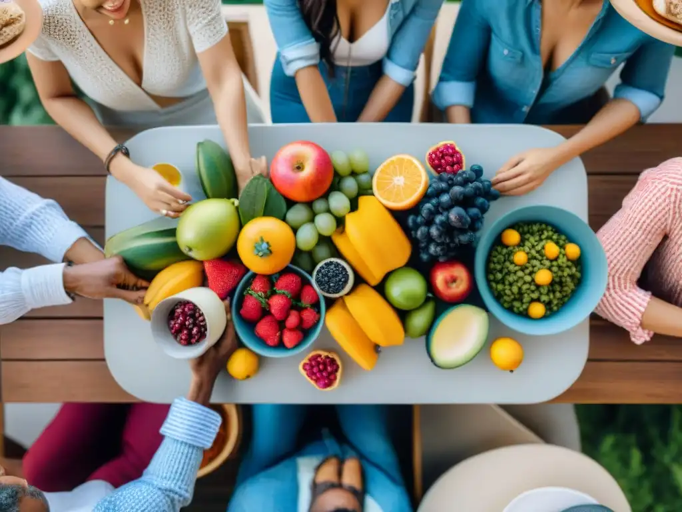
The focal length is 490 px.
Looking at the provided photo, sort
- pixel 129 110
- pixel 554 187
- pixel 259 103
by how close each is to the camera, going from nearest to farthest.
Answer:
1. pixel 554 187
2. pixel 129 110
3. pixel 259 103

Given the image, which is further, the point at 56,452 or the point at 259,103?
the point at 259,103

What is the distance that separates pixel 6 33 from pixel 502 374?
109 cm

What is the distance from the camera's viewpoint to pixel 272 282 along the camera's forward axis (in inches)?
35.4

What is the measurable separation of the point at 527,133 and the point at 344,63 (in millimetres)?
505

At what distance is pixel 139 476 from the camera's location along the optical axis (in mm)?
1301

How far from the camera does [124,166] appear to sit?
39.9 inches

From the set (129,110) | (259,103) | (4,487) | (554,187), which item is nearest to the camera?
(4,487)

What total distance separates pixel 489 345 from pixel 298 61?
0.77m

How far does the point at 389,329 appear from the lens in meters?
0.91

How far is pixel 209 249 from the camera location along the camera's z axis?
0.87 metres

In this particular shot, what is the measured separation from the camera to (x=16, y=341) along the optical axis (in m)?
1.14

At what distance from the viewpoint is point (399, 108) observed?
1393 millimetres

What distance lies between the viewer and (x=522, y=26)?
1.07m

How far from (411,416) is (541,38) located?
118 cm

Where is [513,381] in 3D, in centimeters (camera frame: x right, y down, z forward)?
(36, 26, 101)

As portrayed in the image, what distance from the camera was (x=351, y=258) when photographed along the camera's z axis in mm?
878

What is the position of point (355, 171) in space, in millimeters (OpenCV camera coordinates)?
(29, -163, 942)

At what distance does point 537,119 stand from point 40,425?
1.99m

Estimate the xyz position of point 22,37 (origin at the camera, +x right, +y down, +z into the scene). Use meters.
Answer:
(-0.53, -0.36, 0.81)

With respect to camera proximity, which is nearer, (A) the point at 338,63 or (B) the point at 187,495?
(B) the point at 187,495

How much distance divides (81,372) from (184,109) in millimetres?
706

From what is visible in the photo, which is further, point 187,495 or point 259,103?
point 259,103
